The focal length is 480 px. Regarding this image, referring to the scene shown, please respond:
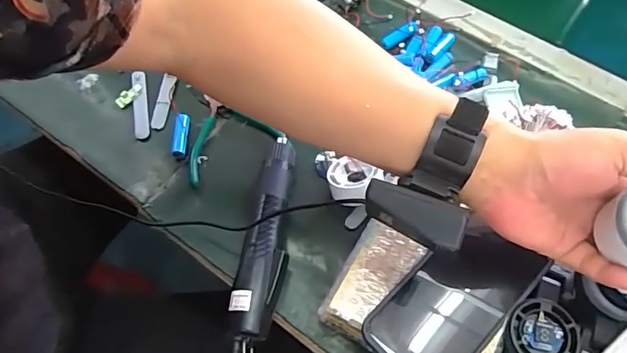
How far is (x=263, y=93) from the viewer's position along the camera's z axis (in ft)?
1.100

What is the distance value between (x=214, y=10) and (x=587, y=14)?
580 mm

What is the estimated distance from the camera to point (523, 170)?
0.312 metres

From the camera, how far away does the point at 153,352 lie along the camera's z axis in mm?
586

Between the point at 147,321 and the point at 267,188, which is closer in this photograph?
the point at 267,188

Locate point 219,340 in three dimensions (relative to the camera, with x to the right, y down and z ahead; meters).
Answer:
(-0.118, 0.206, 0.604)

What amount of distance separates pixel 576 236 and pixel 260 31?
10.40 inches

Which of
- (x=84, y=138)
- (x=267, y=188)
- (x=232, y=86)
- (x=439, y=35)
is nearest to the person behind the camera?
(x=232, y=86)

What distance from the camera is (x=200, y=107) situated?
540 mm

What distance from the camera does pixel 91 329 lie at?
57.6 cm

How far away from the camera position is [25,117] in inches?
21.09

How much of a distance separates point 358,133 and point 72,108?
0.370 meters

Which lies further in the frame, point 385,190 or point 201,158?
point 201,158

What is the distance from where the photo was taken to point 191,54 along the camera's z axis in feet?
1.067

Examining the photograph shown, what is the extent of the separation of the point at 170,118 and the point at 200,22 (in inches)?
9.07

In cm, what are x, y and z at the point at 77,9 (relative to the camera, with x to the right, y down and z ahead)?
(-13.4, -9.5, 27.3)

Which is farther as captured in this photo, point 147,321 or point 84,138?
point 147,321

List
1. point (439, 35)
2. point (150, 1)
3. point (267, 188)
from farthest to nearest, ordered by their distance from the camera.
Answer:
1. point (439, 35)
2. point (267, 188)
3. point (150, 1)

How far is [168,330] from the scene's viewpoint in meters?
0.596

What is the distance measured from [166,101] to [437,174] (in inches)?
13.60

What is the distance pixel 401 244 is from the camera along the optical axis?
1.371 ft

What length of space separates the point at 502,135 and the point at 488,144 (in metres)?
0.010

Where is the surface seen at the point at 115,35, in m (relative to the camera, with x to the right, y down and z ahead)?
(-0.122, -0.086, 0.295)
